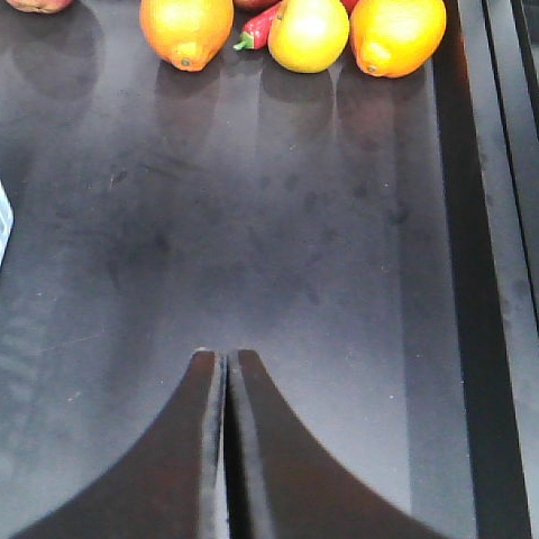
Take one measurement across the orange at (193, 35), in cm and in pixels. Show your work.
True size ≈ 8.3 cm
Opposite edges: (145, 35), (228, 35)
Size in pixels = 228 − 145 = 83 px
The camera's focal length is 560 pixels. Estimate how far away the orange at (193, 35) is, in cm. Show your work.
Depth = focal length × true size ÷ size in pixels = 560 × 8.3 ÷ 83 = 56.0 cm
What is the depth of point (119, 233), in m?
0.49
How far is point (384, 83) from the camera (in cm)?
59.4
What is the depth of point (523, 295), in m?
0.40
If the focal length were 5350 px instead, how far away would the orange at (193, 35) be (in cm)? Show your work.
Depth = focal length × true size ÷ size in pixels = 5350 × 8.3 ÷ 83 = 535.0 cm
